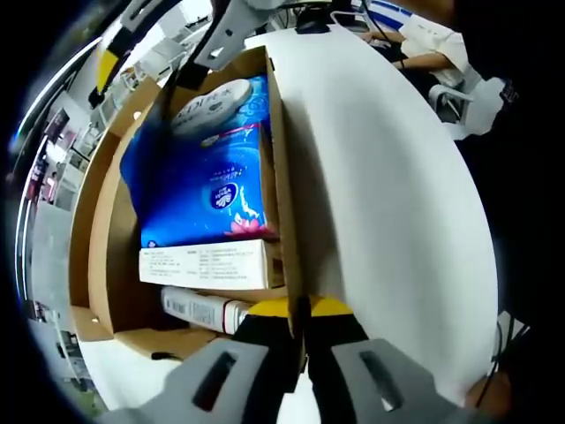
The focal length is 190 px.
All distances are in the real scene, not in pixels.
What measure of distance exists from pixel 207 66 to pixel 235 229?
5.12 inches

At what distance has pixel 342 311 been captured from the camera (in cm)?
8.4

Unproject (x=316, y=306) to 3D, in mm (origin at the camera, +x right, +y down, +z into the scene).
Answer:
(11, 49, 92)

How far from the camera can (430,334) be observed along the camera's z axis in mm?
112

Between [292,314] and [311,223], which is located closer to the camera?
[292,314]

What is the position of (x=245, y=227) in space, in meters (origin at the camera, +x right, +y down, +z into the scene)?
(-0.033, 0.008, 0.122)

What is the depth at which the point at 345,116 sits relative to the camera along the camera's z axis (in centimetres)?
20.1

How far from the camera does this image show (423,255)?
13.8 cm

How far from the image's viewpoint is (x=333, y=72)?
24.0 cm

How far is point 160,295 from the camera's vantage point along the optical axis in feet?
0.460

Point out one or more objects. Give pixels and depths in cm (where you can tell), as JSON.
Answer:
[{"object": "white table", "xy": [388, 203], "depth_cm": 15.9}, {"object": "soft blue tissue pack", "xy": [207, 177], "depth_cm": 13.4}, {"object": "white-labelled pack", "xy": [213, 102], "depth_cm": 16.7}, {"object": "seated person", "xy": [424, 35]}, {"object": "white carton", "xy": [203, 263], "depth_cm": 10.6}, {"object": "cardboard shoe box", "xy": [284, 159]}]

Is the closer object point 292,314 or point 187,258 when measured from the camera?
point 292,314

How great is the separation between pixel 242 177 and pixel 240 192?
1.2 cm

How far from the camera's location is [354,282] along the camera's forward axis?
0.142 metres

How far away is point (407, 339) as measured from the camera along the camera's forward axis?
0.379 ft

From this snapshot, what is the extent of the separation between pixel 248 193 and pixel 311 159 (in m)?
0.089

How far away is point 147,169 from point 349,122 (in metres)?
0.234

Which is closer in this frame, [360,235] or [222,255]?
[222,255]
